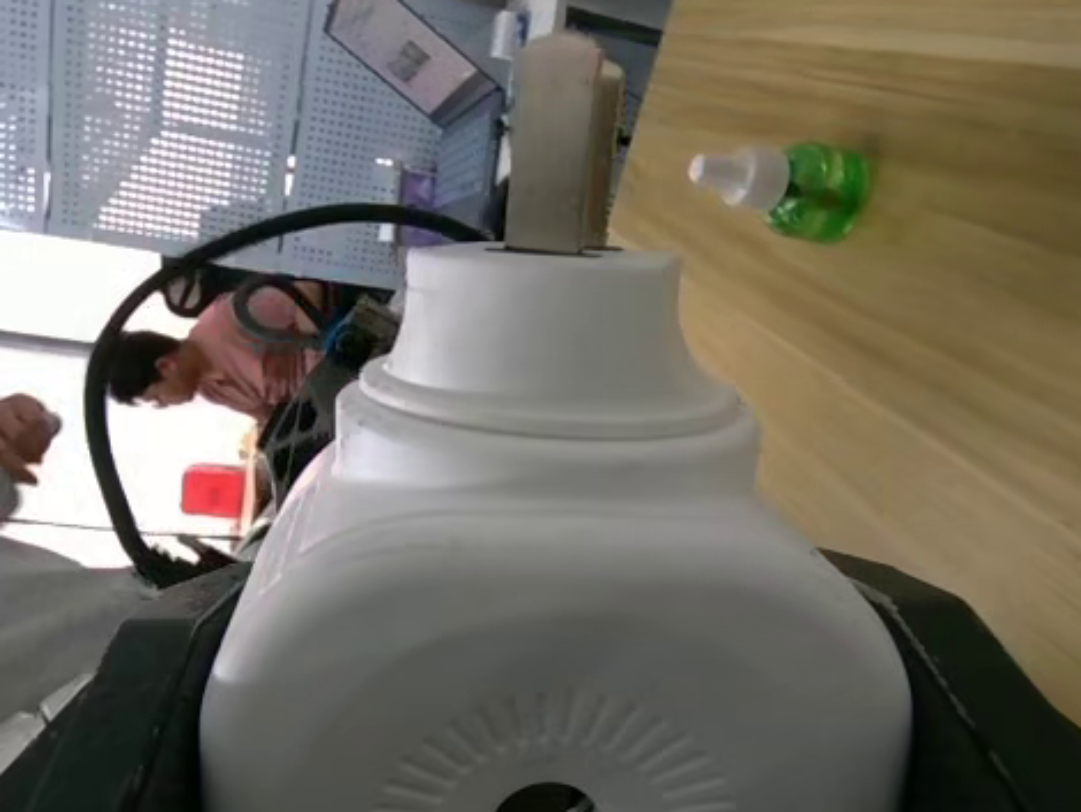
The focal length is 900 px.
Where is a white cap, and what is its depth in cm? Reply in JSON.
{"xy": [750, 178], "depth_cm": 39.9}
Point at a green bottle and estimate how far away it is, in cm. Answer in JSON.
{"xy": [813, 185], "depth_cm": 40.7}
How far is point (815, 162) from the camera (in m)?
0.407
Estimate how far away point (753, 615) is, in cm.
6.6
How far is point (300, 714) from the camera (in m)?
0.066
